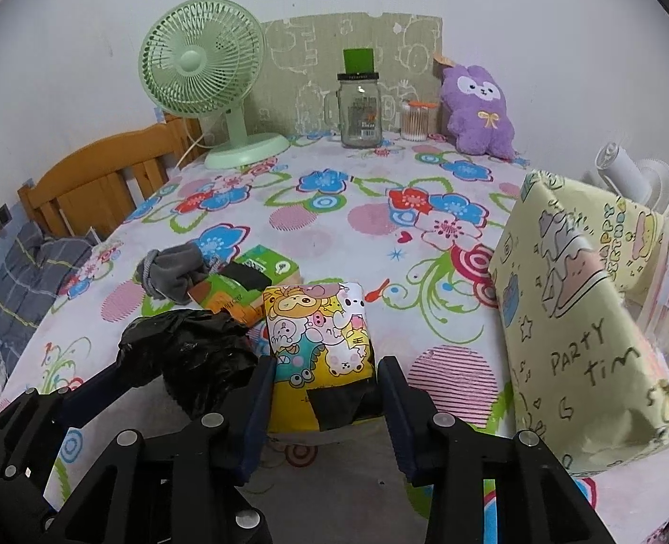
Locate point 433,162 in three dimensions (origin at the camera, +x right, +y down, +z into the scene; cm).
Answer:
(15.8, -17.7, 42.6)

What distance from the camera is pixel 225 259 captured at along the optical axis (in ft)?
0.86

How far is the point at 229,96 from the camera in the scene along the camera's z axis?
385 millimetres

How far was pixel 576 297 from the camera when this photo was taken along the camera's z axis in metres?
0.09

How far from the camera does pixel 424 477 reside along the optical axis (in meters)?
0.06

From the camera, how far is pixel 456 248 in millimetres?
248

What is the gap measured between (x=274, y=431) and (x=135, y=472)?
0.199 ft

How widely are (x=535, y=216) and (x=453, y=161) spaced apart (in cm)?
34.7

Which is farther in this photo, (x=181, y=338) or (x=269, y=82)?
(x=269, y=82)

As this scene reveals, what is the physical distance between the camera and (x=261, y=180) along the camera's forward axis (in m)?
0.41

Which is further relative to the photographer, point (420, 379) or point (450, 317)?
point (450, 317)

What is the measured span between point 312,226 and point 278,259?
3.56 inches

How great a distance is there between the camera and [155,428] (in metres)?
0.14

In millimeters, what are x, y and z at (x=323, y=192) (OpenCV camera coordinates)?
(-13, -99, 354)

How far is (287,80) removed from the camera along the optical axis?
53.1 cm

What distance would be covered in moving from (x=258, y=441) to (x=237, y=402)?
14 millimetres

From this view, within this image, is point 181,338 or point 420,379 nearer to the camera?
point 181,338

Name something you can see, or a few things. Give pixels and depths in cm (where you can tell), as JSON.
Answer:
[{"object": "yellow cartoon tissue pack", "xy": [318, 341], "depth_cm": 12.1}, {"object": "yellow party gift bag", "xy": [581, 326]}]
